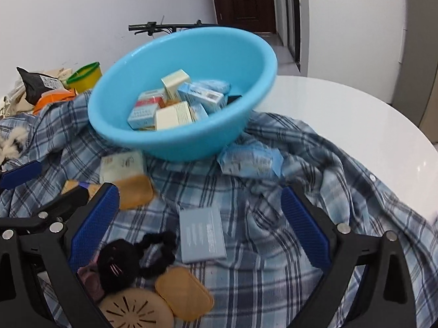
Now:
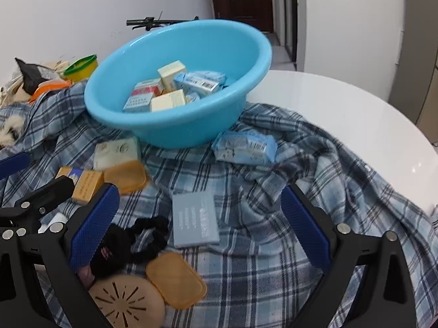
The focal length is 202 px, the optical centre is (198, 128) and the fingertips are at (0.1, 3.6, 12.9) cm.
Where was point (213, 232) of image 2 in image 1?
[220, 247]
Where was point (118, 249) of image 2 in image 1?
[127, 263]
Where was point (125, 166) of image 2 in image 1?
[132, 180]
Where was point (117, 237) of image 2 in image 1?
[126, 254]
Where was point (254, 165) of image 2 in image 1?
[259, 179]
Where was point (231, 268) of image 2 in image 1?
[237, 281]
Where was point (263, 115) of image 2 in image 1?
[269, 126]
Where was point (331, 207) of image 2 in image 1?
[336, 222]
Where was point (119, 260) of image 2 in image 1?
[128, 275]
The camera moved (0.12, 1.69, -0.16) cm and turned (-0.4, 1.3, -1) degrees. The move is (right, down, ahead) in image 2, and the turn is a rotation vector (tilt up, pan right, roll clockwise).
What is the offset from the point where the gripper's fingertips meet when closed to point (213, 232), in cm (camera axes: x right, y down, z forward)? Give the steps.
Same point in image 1: (220, 247)
Lens distortion: too large to triangulate
Estimated depth ≈ 18.0 cm
Right of the camera ≈ 1.5 cm
Down from the camera ≈ 10.3 cm
From the fingertips = (right, down, depth) - fingertips = (1.5, 10.3, 18.0) - (0.1, 3.6, 12.9) = (1.4, 6.7, 5.1) cm
Would the fingertips close on that exact spot? no
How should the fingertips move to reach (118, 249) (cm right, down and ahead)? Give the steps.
Same point in image 1: (127, 263)
Lens distortion: too large to triangulate
Estimated depth ≈ 15.1 cm
Right of the camera ≈ -7.3 cm
Down from the camera ≈ 11.3 cm
From the fingertips = (right, down, depth) - fingertips = (-7.3, 11.3, 15.1) - (0.1, 3.6, 12.9) = (-7.4, 7.7, 2.2) cm
Would the fingertips close on that exact spot? no
